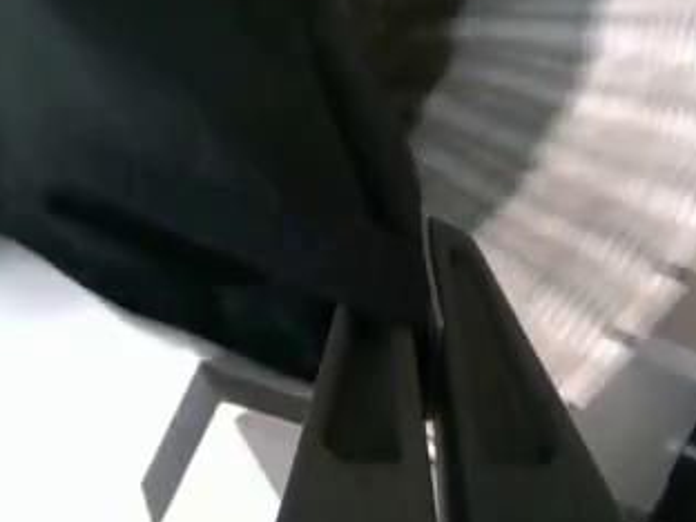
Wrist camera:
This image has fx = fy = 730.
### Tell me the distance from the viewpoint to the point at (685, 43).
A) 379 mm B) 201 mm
A)

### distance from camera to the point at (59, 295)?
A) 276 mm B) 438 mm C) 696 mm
C)

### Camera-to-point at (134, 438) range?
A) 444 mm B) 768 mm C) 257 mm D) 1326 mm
B)

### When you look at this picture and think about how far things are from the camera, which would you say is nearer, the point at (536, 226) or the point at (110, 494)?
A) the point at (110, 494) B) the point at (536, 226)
B)

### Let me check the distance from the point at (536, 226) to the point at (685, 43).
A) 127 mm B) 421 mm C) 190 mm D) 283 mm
A)

